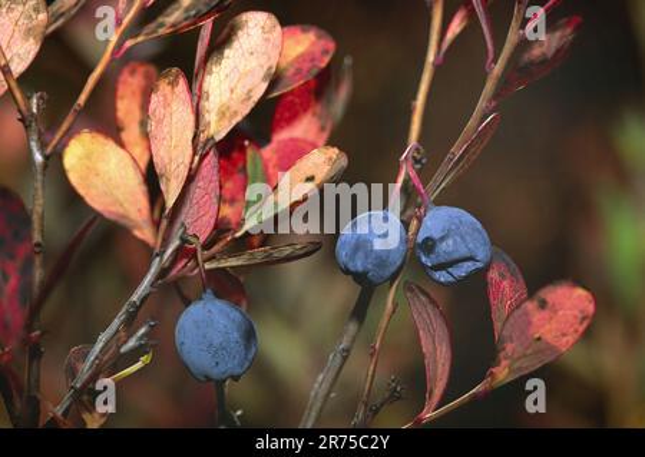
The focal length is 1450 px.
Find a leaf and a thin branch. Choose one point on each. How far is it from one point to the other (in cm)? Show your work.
Leaf: at (430, 345), depth ≈ 13.2 cm
Thin branch: at (37, 262), depth ≈ 13.0 cm
Difference in the image plane ≈ 3.6 cm
Depth difference = 13.2 - 13.0 = 0.2 cm
Straight-line distance = √(difference in the image plane² + depth difference²) = √(3.6² + 0.2²) = 3.6 cm
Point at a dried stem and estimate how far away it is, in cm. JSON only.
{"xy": [121, 321], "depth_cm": 12.7}
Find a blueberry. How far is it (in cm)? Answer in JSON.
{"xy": [215, 338], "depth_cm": 12.9}
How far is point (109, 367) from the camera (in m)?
0.131
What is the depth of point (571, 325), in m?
0.130
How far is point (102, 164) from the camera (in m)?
0.137
